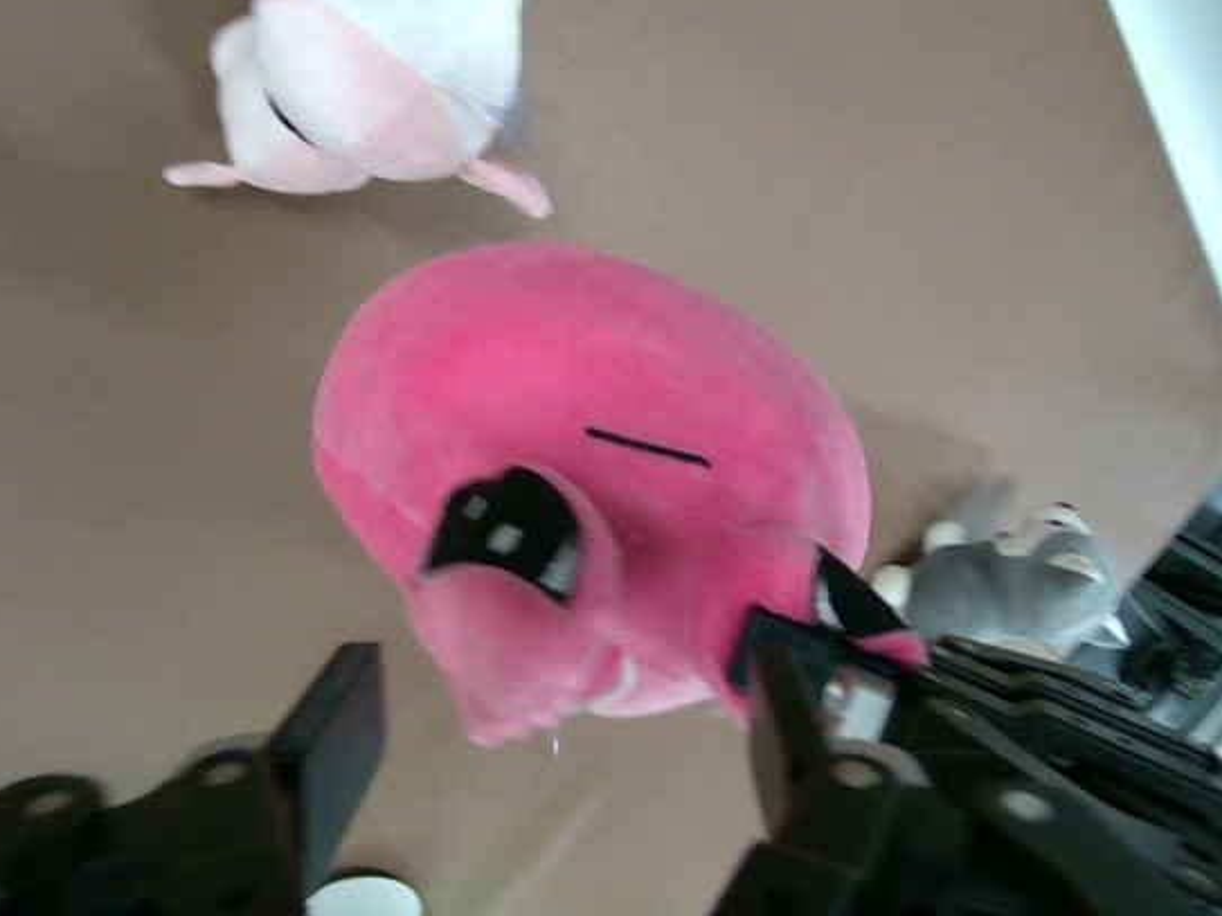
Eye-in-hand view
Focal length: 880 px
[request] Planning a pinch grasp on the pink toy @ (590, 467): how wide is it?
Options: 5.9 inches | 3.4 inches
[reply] 5.9 inches
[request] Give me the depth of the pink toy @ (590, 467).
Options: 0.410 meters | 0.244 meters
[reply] 0.244 meters
